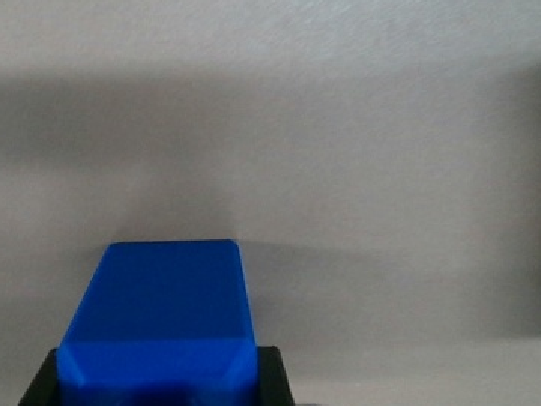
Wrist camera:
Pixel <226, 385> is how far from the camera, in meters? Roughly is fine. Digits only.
0.13
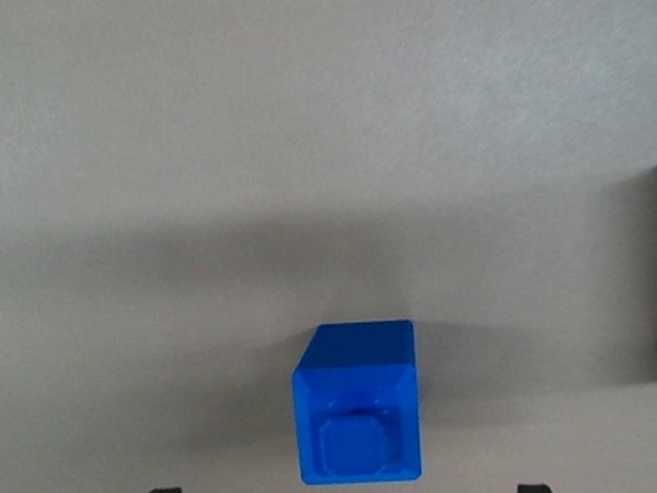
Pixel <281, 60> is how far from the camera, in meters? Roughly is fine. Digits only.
0.29
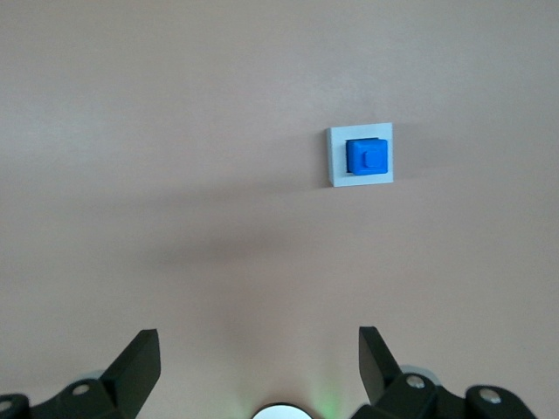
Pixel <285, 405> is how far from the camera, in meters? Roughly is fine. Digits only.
0.69
